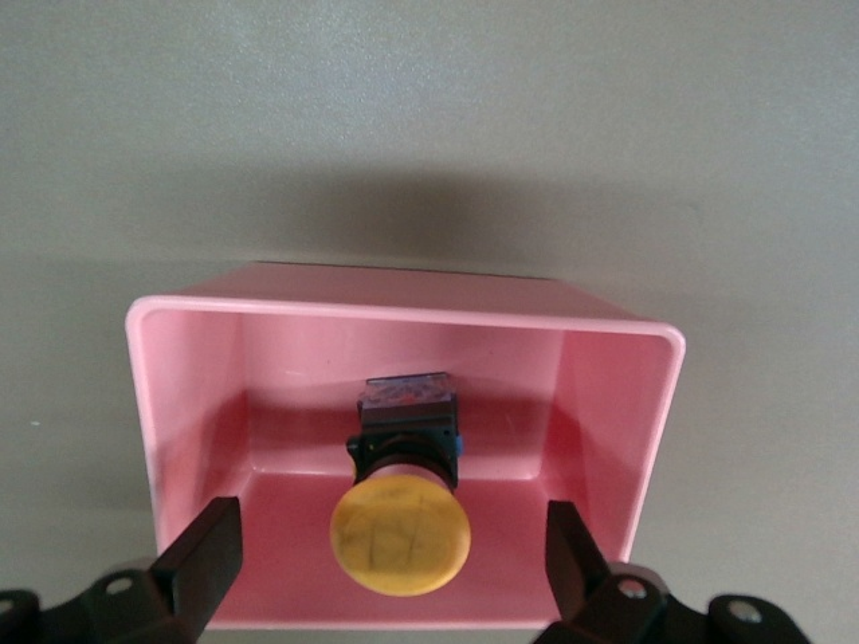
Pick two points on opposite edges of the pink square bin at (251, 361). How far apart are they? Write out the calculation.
Real span ≈ 14.0 cm
Edges: (145, 446), (657, 446)
Span in the image = 657 - 145 = 512 px
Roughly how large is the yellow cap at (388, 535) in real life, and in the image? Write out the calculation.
Real span ≈ 3.8 cm
Edges: (330, 535), (470, 535)
Span in the image = 470 - 330 = 140 px
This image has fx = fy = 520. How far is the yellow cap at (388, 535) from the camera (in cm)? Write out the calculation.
Depth = focal length × real span / span in the image = 520 × 3.8 / 140 = 14.1 cm
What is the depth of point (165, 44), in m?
0.17
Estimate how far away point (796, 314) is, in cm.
21.6
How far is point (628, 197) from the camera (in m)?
0.19
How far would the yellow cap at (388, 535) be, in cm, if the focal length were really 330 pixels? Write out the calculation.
Depth = focal length × real span / span in the image = 330 × 3.8 / 140 = 9.0 cm
